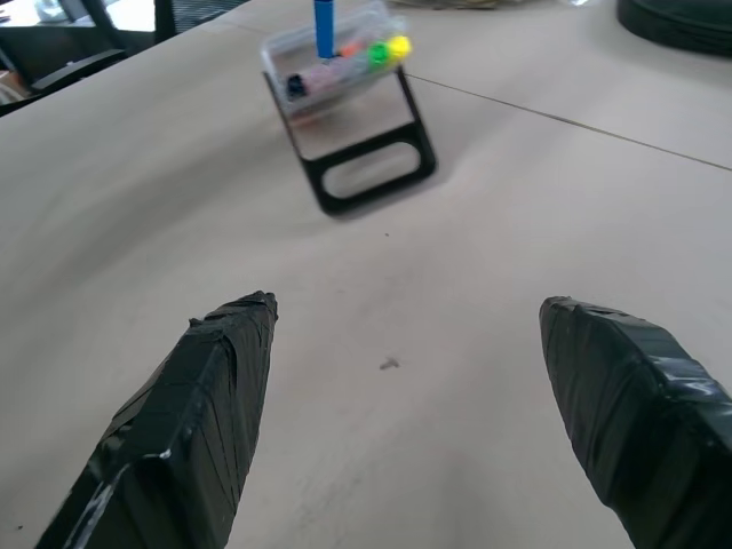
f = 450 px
Prompt: Pixel (157, 277) — depth? No need to be exact. Reply in plain English.
Response: It's roughly 26 cm from the lens.

Prompt: If I'm looking through this camera, how far away is pixel (572, 412)? No need to be exact. Reply in plain English.
Response: The camera is 9 cm from pixel (572, 412).

Prompt: How far back from the lens is pixel (208, 447)? No need to be exact. Reply in plain English.
Response: About 6 cm.

Prompt: Does the gap between the lens and pixel (553, 26) exceed 20 cm? Yes or no?
Response: Yes

